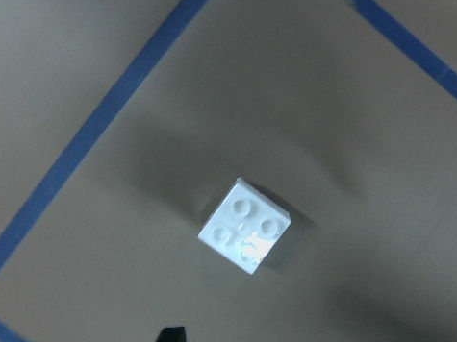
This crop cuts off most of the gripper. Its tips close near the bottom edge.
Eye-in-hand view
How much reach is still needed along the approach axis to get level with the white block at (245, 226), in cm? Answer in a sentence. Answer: For the fingertips to be even with the white block at (245, 226), the arm must advance 5.5 centimetres.
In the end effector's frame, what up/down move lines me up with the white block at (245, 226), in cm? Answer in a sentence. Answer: The TCP, moving up or down in the tool frame to center on the white block at (245, 226), needs to go 2.7 centimetres up.
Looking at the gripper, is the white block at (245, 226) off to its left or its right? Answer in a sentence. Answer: To reach the white block at (245, 226), the hand has to go left.
